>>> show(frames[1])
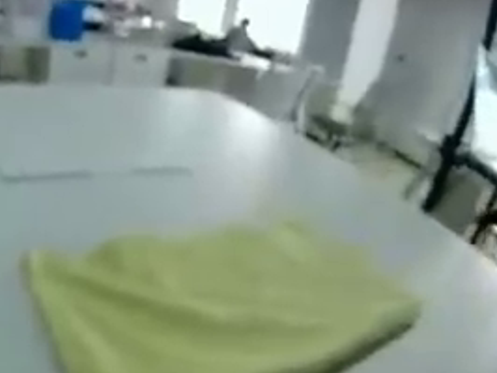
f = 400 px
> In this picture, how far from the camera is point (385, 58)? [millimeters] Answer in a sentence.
In camera coordinates, point (385, 58) has a depth of 4796 millimeters.
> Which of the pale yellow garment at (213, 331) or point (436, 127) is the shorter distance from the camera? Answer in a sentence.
When the pale yellow garment at (213, 331) and point (436, 127) are compared by distance to the camera, the closer is the pale yellow garment at (213, 331).
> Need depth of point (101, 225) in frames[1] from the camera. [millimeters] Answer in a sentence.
The photo places point (101, 225) in frames[1] at a depth of 414 millimeters.
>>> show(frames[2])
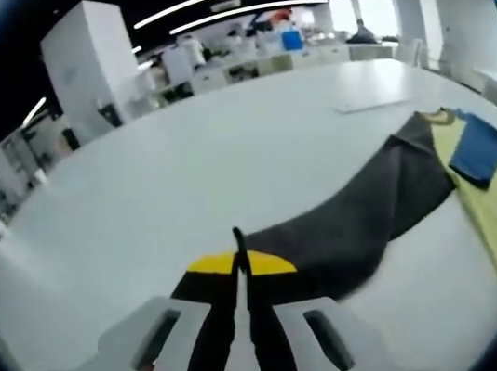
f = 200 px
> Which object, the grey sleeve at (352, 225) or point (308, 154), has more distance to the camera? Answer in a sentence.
Seen from the camera, of the grey sleeve at (352, 225) and point (308, 154) the further one is point (308, 154).
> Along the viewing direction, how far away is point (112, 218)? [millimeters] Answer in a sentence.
The photo places point (112, 218) at a depth of 285 millimeters.
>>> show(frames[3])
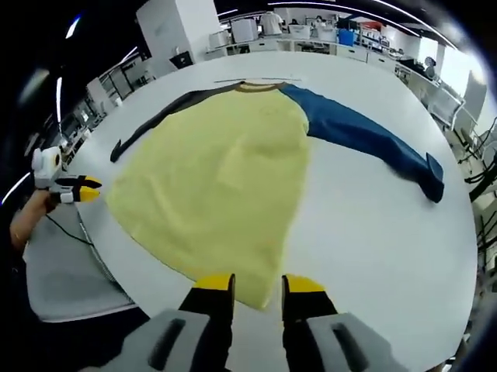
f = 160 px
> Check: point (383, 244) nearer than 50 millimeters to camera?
No.
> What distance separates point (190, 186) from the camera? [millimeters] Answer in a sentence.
Point (190, 186) lies at roughly 203 millimeters from the camera.
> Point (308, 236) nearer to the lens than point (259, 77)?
Yes.
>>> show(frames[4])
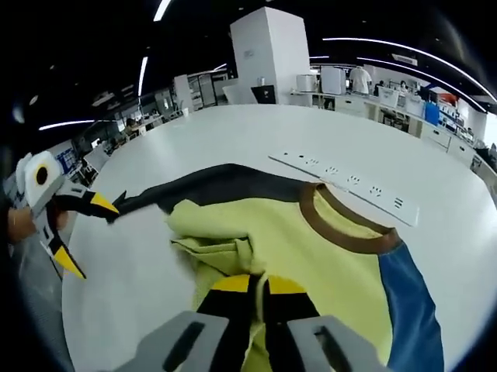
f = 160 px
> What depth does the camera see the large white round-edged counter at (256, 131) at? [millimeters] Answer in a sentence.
The large white round-edged counter at (256, 131) sits 487 millimeters from the camera.
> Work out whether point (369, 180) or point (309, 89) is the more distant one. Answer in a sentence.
Out of point (369, 180) and point (309, 89), the one further from the camera is point (309, 89).
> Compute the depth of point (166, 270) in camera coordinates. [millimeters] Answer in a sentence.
Judging by eye, point (166, 270) is 151 millimeters from the camera.
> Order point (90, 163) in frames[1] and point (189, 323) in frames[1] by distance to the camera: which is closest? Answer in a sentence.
Comparing how far point (90, 163) in frames[1] and point (189, 323) in frames[1] are from the camera, the nearer is point (189, 323) in frames[1].
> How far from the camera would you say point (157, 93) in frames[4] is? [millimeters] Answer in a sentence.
Seen from the camera, point (157, 93) in frames[4] lies at a depth of 4114 millimeters.
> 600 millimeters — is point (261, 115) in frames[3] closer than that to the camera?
Yes.
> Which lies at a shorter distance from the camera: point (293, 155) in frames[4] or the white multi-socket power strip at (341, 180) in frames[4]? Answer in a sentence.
Between point (293, 155) in frames[4] and the white multi-socket power strip at (341, 180) in frames[4], the one that comes first in depth is the white multi-socket power strip at (341, 180) in frames[4].
